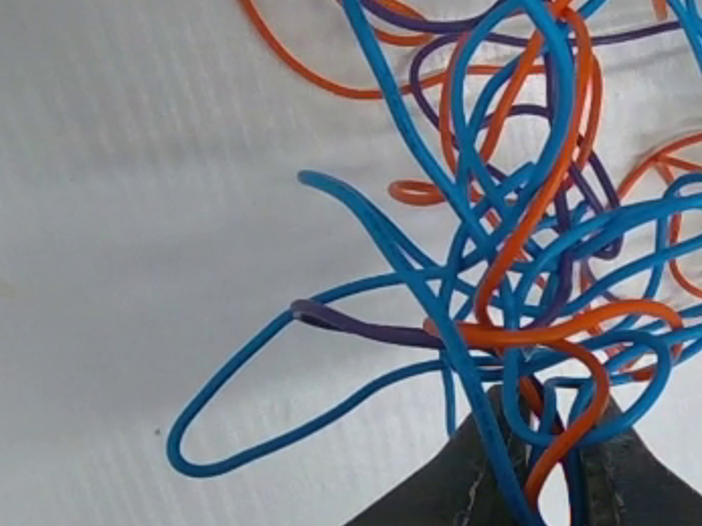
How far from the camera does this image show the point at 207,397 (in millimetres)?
198

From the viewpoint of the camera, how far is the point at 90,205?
18.7 centimetres

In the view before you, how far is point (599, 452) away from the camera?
10.4cm

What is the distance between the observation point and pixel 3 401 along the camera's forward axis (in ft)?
0.633

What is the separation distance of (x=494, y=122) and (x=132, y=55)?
6.9 centimetres

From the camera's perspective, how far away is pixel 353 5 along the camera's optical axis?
0.168m

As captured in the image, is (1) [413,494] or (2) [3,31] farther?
(2) [3,31]

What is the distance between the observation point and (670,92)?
0.195 m

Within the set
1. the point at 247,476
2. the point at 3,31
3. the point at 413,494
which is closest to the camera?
the point at 413,494

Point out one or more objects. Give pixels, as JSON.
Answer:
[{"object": "cables", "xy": [577, 108]}]

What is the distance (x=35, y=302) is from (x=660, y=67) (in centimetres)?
14.1

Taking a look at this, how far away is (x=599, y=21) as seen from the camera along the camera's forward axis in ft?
0.625

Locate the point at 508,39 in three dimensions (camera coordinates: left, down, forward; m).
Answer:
(-0.032, -0.045, 0.176)

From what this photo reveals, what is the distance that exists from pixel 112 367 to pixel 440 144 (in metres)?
0.081

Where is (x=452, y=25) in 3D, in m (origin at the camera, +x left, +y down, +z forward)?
(-0.021, -0.049, 0.183)

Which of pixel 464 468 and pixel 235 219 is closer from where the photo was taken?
pixel 464 468

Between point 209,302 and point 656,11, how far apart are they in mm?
117

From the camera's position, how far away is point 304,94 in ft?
0.612
